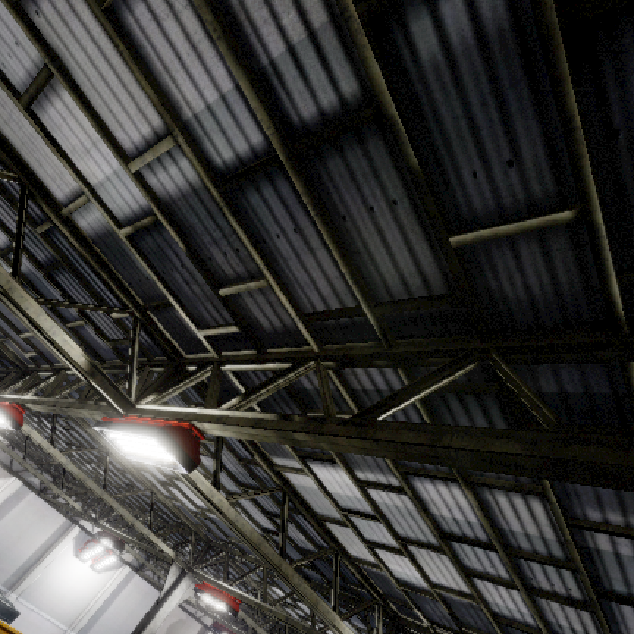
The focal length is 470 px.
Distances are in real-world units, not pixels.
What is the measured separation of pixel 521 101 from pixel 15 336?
11845 mm

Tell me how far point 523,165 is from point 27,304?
17.9ft

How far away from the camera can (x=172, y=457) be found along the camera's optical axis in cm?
494

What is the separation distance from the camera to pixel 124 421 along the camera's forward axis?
557 cm

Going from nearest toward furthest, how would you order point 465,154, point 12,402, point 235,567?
point 465,154 < point 12,402 < point 235,567

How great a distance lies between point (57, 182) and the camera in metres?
5.81

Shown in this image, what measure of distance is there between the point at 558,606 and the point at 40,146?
841 centimetres

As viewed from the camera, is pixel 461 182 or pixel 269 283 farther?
pixel 269 283

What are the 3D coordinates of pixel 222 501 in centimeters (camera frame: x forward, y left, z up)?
(713, 142, -284)

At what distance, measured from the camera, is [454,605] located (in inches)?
303

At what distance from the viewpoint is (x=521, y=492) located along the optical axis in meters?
4.51

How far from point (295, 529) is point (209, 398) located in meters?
5.62

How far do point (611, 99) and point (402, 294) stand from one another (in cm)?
196

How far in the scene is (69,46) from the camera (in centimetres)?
428

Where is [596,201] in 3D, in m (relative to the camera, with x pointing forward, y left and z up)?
(2.53, -1.55, 0.63)

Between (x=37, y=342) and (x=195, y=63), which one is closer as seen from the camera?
(x=195, y=63)

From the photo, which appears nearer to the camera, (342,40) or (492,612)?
(342,40)

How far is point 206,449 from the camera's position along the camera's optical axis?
9.16 m

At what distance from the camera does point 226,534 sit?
44.2 ft

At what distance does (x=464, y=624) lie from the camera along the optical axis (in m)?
8.03

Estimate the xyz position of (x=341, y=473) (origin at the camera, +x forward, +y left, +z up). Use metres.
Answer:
(6.71, -0.37, -2.32)

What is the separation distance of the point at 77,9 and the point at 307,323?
3054 millimetres

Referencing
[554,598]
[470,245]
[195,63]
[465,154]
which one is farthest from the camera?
[554,598]
